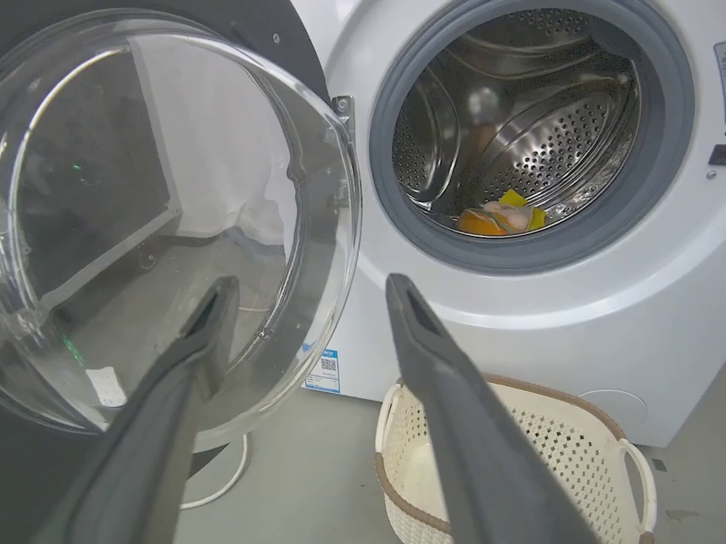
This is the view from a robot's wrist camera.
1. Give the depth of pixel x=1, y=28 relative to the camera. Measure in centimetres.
14.4
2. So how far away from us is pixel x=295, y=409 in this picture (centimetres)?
71.5
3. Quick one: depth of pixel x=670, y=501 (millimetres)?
587
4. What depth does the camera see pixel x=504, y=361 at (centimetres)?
59.1
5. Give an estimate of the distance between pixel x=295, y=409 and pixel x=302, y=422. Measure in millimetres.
33
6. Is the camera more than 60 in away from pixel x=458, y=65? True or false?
False.
